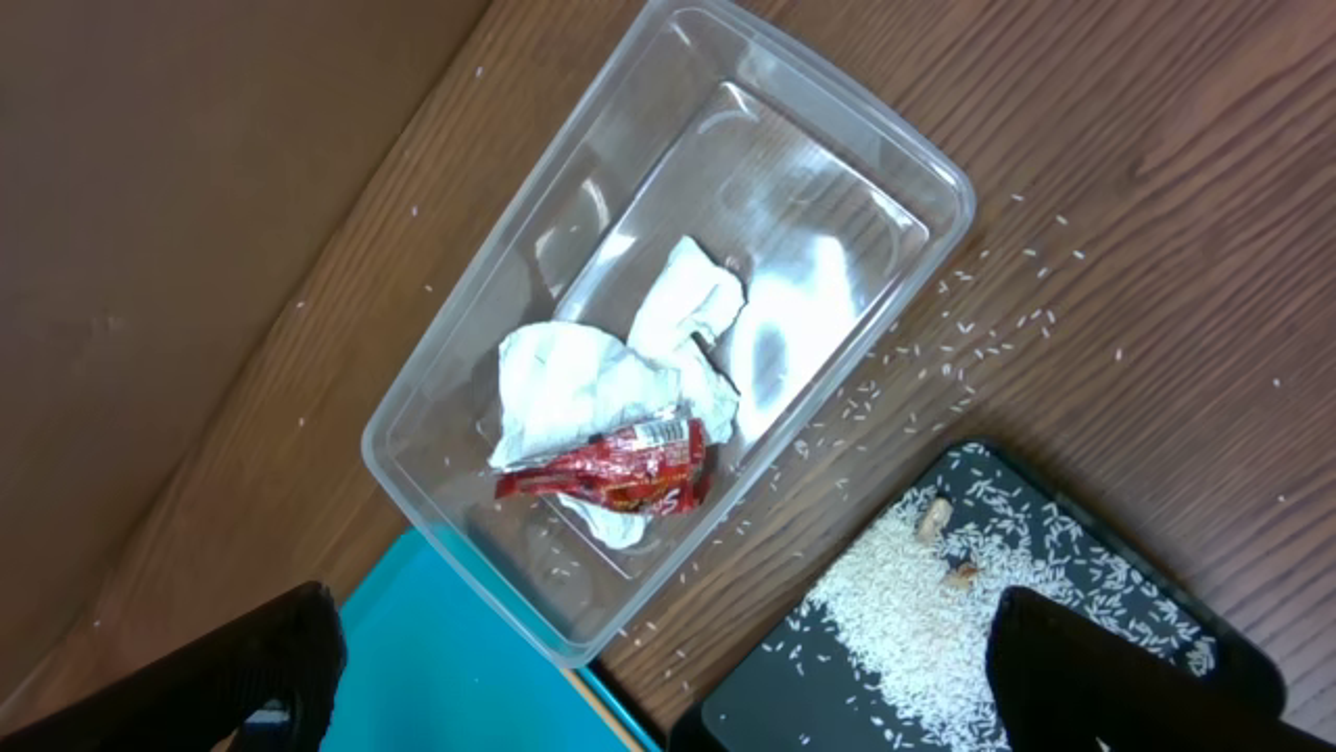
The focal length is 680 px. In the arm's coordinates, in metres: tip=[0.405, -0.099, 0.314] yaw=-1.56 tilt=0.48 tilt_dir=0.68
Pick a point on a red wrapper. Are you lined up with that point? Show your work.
Red wrapper: pixel (633, 471)
Going straight down, the gripper lands at: (833, 401)
Error right in the image ≈ -0.115 m
Error up in the image ≈ -0.044 m
Image right, in the arm's axes = (cos(yaw), sin(yaw)) = (cos(-1.56), sin(-1.56)) = (0.011, -1.000)
Image up, in the arm's axes = (-sin(yaw), cos(yaw)) = (1.000, 0.011)
Move = error right · image right + error up · image up = -0.115 · (0.011, -1.000) + (-0.044) · (1.000, 0.011) = (-0.045, 0.115) m
Goal = tip + move = (0.405, -0.099) + (-0.045, 0.115) = (0.360, 0.016) m
Distance to move = √((-0.045)² + 0.115²) = 0.123 m
Lined up (within 0.02 m)? 0.123 ≥ 0.02, so no
